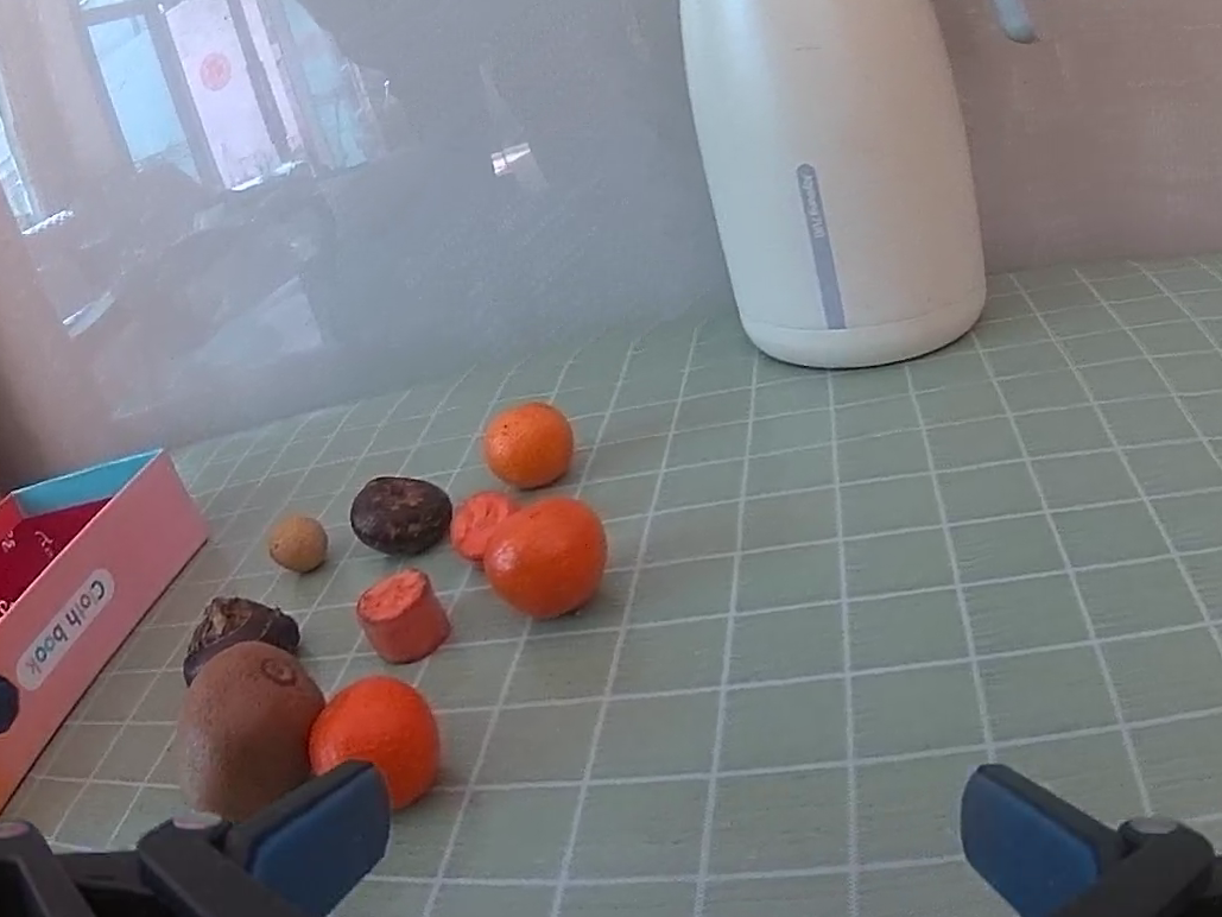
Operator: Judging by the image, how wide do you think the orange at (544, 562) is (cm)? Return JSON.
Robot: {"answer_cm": 4.3}
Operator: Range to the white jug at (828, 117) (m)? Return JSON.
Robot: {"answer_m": 0.351}
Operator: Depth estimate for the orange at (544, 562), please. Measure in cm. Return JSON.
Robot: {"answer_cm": 29.7}
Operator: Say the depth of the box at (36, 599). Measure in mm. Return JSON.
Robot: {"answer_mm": 336}
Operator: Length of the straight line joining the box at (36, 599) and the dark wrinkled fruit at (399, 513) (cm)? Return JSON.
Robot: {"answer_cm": 18.9}
